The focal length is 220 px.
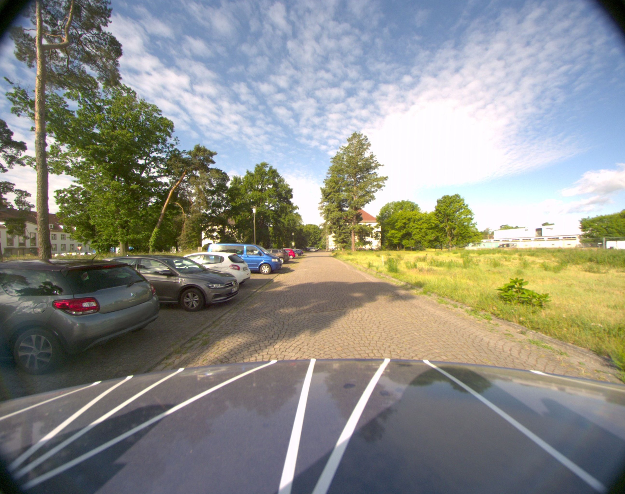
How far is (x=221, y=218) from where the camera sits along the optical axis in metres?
45.4

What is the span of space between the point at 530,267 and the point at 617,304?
960 cm

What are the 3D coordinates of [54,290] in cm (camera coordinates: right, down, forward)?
(-351, 56, 297)

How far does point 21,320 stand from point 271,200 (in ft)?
196

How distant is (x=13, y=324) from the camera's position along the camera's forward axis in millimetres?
2704

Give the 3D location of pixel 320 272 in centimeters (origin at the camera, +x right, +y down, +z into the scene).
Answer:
(45, 152, 1471)

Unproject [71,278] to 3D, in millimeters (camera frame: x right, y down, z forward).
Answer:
(-3562, 426, 3232)

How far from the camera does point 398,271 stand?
1172 cm

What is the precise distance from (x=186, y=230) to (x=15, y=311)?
38.7 meters

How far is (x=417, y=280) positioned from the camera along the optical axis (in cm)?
937

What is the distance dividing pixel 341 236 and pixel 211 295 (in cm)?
5040

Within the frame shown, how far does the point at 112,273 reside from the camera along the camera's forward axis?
3.78 metres

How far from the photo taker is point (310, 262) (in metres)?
23.9

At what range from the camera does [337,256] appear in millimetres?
37766

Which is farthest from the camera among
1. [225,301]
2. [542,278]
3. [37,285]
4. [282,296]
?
[542,278]

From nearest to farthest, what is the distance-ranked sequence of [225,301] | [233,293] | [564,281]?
[225,301] → [233,293] → [564,281]

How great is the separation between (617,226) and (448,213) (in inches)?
3562

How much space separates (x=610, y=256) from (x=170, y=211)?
176ft

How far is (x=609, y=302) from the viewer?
226 inches

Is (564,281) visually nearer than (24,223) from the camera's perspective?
Yes

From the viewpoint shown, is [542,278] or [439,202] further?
[439,202]

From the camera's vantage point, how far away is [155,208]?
3670cm

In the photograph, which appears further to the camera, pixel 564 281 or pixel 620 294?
pixel 564 281
